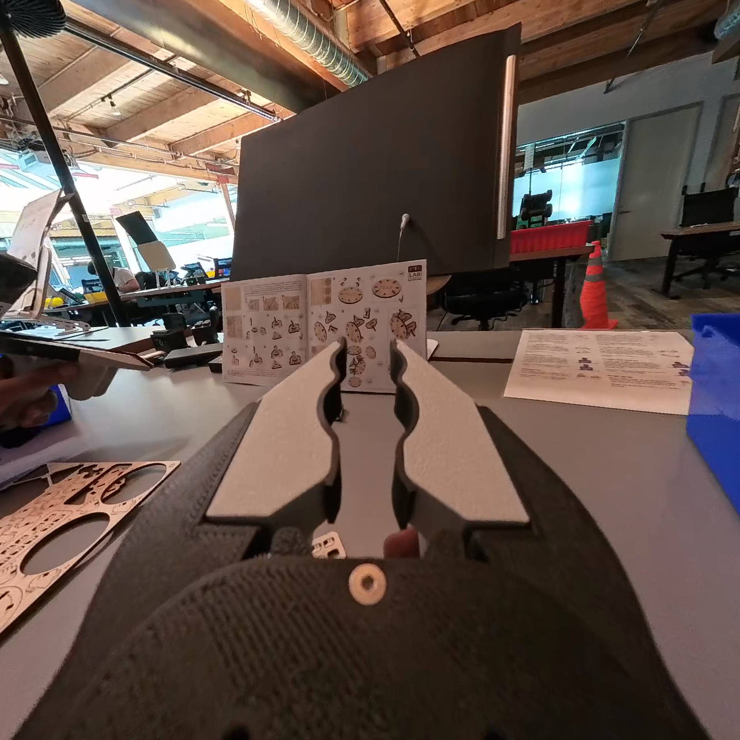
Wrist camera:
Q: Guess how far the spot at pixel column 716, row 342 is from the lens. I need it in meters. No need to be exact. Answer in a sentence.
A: The distance between the lens and the spot at pixel column 716, row 342 is 0.21 meters.
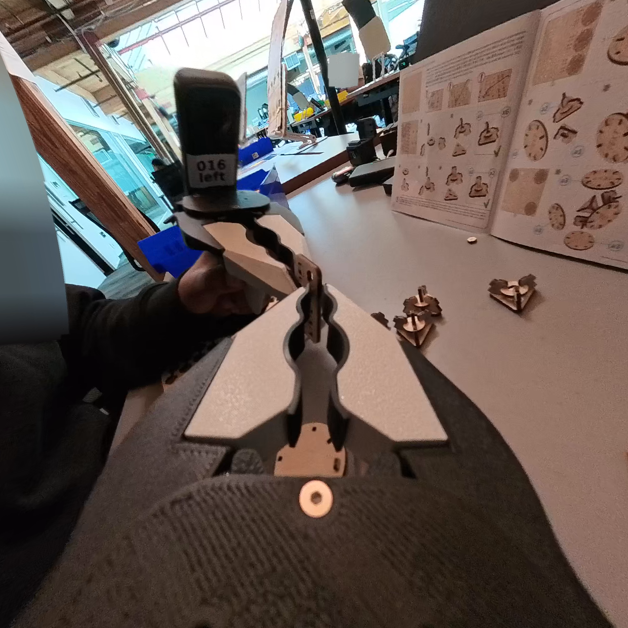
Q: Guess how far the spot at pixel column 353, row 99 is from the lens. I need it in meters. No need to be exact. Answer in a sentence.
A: The distance between the lens and the spot at pixel column 353, row 99 is 2.88 meters.
